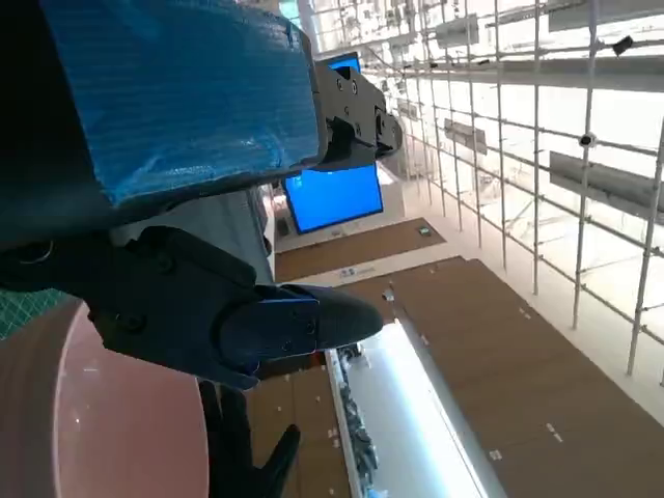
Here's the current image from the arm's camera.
Give me the depth of the spot at x=350, y=437. Measure in m. A rough figure will do. Tell me briefly. -> Roughly 2.6 m from the viewpoint.
What's the depth of the spot at x=461, y=425 in this frame (m)? A rough figure will do. Answer in a sentence. -> It's roughly 2.5 m from the lens.
Which is further into the scene, the spot at x=77, y=481 or the spot at x=629, y=316? Answer in a sentence. -> That's the spot at x=629, y=316.
The spot at x=642, y=170 — depth (m)? A rough figure will do. Answer in a sentence. -> The spot at x=642, y=170 sits about 2.7 m away.
